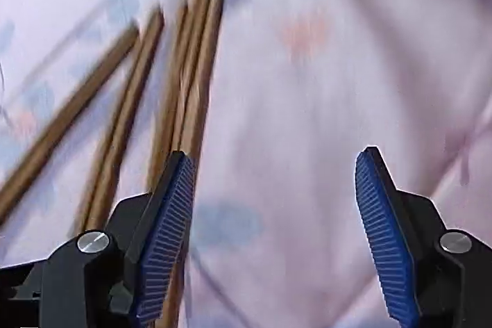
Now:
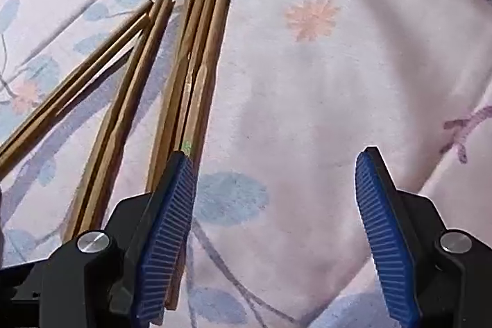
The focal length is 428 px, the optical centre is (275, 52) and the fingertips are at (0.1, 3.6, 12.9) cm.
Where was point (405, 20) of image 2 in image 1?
[403, 31]
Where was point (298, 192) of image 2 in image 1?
[295, 217]
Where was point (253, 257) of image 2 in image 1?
[251, 284]
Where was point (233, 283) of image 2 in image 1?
[232, 311]
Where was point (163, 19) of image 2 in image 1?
[154, 40]
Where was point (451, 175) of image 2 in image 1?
[454, 193]
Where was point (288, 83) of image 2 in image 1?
[283, 103]
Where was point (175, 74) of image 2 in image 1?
[168, 96]
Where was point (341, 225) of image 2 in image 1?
[339, 250]
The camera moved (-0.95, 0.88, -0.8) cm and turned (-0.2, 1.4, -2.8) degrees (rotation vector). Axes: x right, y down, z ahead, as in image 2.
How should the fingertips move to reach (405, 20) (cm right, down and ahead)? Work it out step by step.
Match in image 1: (403, 31)
Lens distortion: small
Without the rotation = (403, 31) rotated by (0.2, -1.4, 2.8) degrees = (393, 36)
Parallax in y = 36 - 20 = 16 px
Pixels from centre = 36 - 52 = -16 px
Depth = (focal length × move down - pixels from centre × move ahead) / parallax = (428 × 0.88 - (-16) × (-0.8)) / 16 = (376.64 - 12.8) / 16 = 363.84 / 16 = 22.7 cm
Right of the camera ≈ 7.2 cm
Down from the camera ≈ -1.7 cm
Offset = (right, down, depth) - fingertips = (7.2, -1.7, 22.7) - (0.1, 3.6, 12.9) = (7.1, -5.3, 9.8) cm
Between the fingers? no
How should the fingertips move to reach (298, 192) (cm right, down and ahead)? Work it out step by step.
Match in image 1: (295, 217)
Lens distortion: too large to triangulate
Depth ≈ 18.7 cm
Right of the camera ≈ 1.1 cm
Down from the camera ≈ 6.4 cm
Offset = (right, down, depth) - fingertips = (1.1, 6.4, 18.7) - (0.1, 3.6, 12.9) = (1.0, 2.8, 5.8) cm
Between the fingers? no
